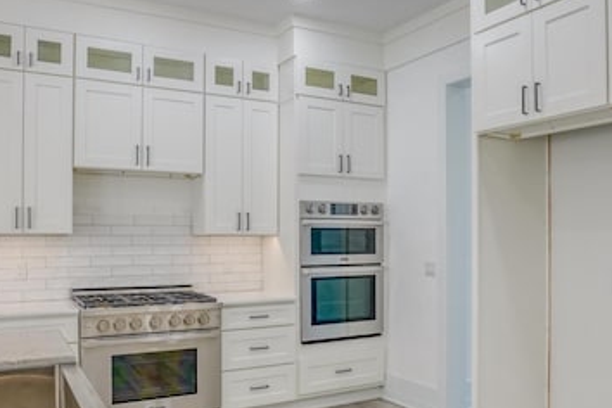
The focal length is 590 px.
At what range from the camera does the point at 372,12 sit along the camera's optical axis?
176 inches

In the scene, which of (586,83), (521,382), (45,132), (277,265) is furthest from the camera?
(277,265)

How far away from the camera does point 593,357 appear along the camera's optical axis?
123 inches

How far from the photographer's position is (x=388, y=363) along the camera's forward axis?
15.5ft

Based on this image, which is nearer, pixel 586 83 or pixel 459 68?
pixel 586 83

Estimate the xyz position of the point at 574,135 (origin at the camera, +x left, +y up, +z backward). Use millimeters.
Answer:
(-1499, 376, -3256)

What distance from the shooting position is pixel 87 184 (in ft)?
14.3

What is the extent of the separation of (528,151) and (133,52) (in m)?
2.75

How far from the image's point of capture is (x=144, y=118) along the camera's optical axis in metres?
4.23

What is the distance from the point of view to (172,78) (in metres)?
4.36

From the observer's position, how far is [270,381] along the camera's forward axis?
4.28 metres

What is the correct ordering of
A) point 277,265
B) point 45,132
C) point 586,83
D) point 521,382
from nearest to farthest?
point 586,83
point 521,382
point 45,132
point 277,265

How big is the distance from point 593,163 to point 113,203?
327 centimetres

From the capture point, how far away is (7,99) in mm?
3864

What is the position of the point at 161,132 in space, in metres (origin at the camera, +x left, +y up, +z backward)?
(1.04, 0.51, -4.29)

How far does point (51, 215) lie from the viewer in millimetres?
3941

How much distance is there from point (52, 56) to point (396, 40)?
2559 mm

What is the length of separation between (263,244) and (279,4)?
74.5 inches

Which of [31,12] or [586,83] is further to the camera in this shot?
[31,12]

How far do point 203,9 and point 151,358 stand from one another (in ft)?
8.32

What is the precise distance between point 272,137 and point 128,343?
1.90 m

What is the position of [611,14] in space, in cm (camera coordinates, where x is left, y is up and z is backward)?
(-130, 80, -252)

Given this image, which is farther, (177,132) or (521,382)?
(177,132)
